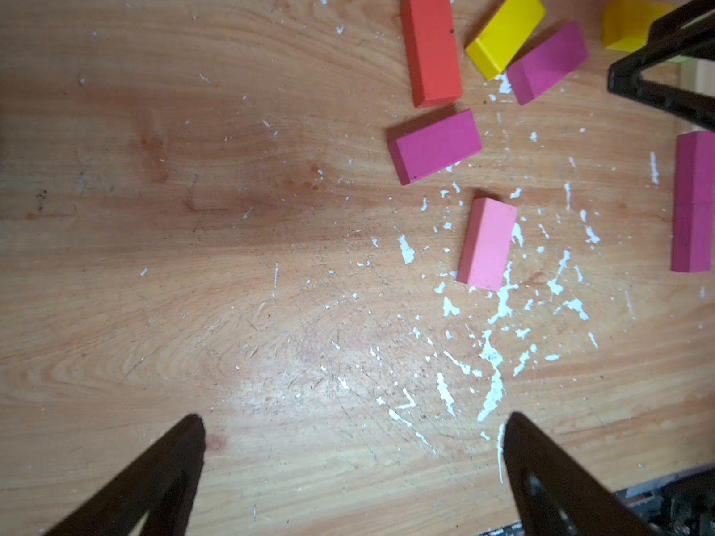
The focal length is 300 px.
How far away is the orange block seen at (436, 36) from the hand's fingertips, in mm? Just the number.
217
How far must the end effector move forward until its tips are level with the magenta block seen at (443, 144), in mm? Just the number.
149
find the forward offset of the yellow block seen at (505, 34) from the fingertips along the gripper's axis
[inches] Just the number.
7.4
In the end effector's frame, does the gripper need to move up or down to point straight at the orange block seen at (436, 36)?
up
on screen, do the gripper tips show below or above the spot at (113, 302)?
below
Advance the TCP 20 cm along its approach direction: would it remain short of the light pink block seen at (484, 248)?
nope
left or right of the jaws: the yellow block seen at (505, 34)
right
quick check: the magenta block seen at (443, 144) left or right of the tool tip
right
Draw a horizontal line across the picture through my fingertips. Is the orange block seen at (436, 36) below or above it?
above
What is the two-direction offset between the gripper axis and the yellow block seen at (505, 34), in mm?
right: 105, up: 124
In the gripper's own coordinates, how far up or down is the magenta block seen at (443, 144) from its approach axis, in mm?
up: 62
